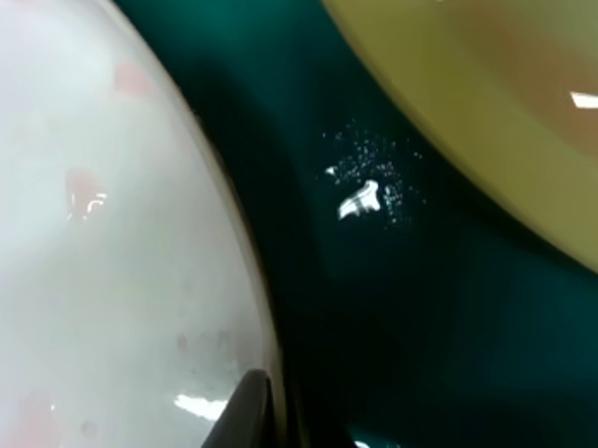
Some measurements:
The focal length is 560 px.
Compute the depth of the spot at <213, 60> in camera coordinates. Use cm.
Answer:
It's about 9.7cm away.
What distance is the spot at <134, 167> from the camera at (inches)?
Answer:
I'd estimate 3.9in.
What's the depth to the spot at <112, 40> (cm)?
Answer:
It's 9.8cm away.
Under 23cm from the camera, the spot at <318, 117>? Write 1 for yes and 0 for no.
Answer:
1
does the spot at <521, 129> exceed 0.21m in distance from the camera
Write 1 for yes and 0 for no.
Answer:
0
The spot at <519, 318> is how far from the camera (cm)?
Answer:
Somewhere near 9.6cm.
